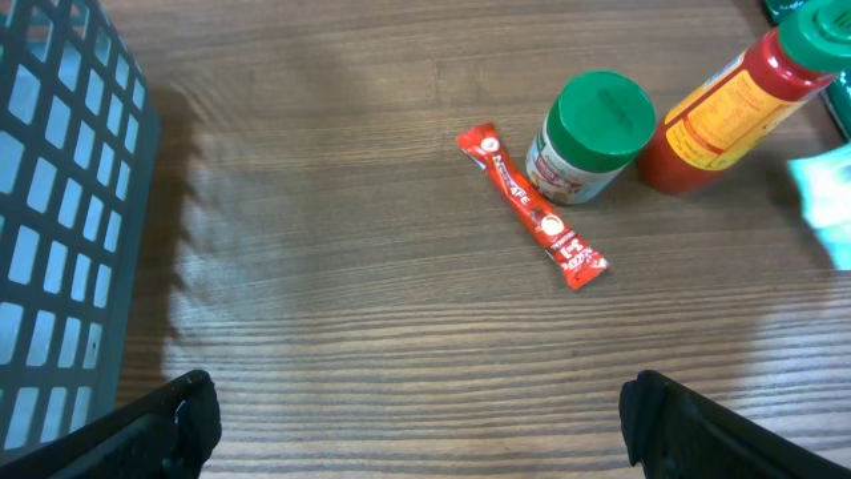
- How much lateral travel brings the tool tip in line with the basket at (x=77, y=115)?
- Maybe 19.7 cm left.
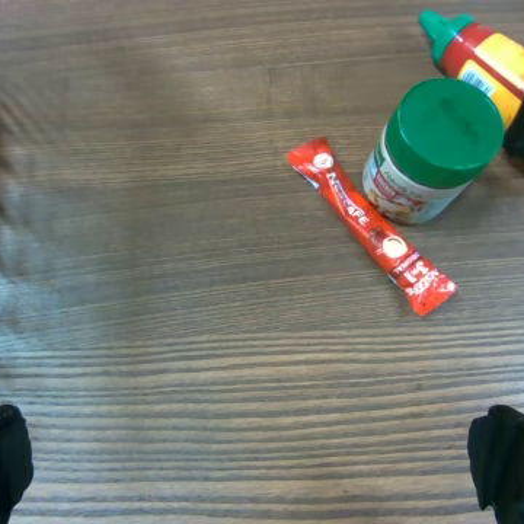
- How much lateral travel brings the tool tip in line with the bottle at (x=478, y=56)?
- Maybe 16.9 cm right.
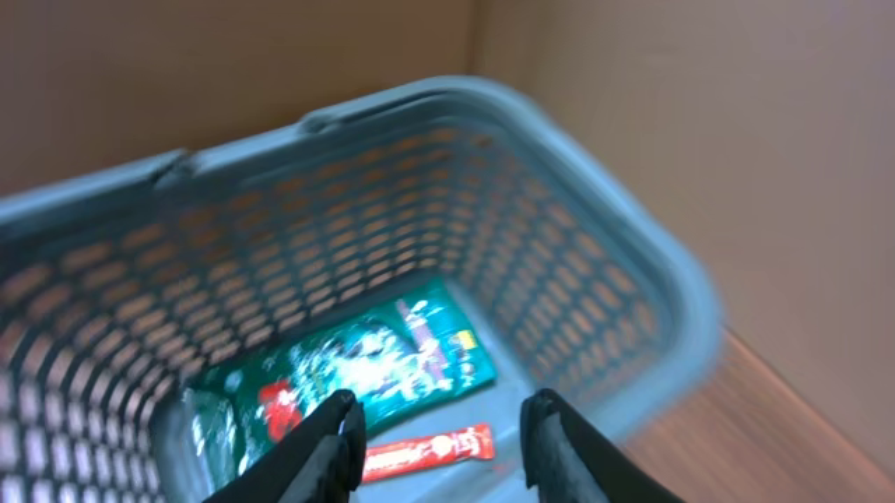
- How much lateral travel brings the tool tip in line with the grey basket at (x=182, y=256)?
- Maybe 20.6 cm left.
